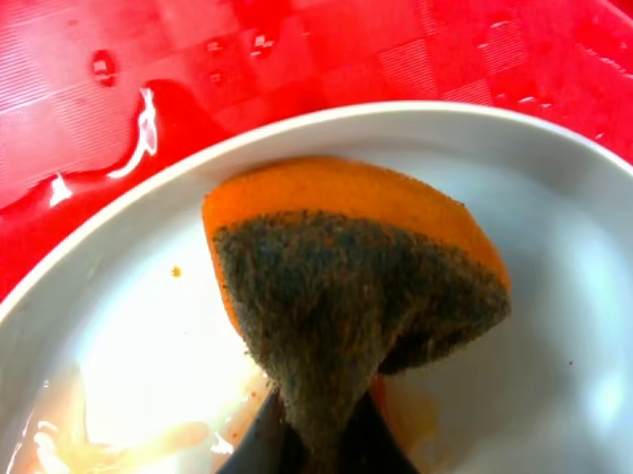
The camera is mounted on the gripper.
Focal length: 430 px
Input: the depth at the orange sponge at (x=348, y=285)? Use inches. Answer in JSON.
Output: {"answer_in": 2.7}
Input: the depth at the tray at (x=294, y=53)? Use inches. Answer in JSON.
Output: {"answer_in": 3.4}
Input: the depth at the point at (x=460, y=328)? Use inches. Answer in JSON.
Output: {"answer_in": 3.4}
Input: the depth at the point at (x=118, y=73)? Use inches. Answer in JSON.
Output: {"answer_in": 3.2}
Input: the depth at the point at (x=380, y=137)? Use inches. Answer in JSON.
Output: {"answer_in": 3.5}
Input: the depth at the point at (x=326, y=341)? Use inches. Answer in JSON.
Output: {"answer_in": 2.7}
